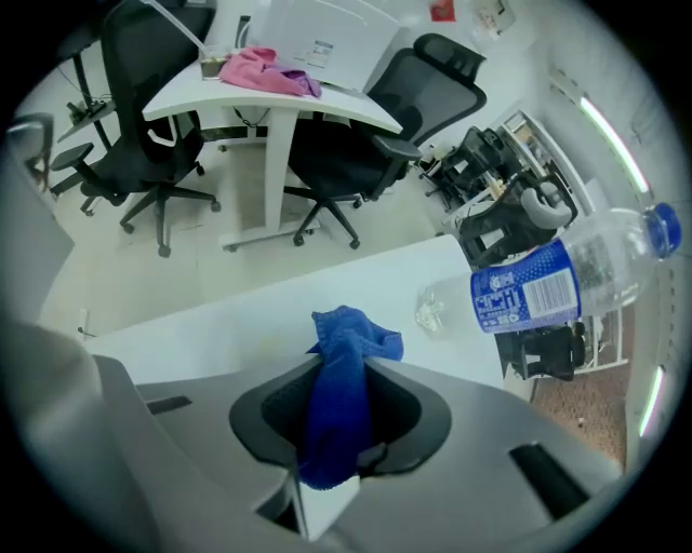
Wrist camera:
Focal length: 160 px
Is the blue cloth at (x=353, y=334) farther from the camera than the point at (x=247, y=243), or is it the other way around? the point at (x=247, y=243)
Find the distance between the point at (x=253, y=159) and the camera. Measure in cm. 105.9 cm
Checking: how far is the point at (x=214, y=287) from my camera right now, in cm? 69.8 cm
I want to know how far the point at (x=461, y=265) is from the camera. Measure in cm. 24.4 cm
Next: depth of the point at (x=418, y=220) minus depth of the point at (x=401, y=305). Measure in cm. 148.7 cm
Quick one: depth of the point at (x=353, y=203), in cm? 130.6 cm
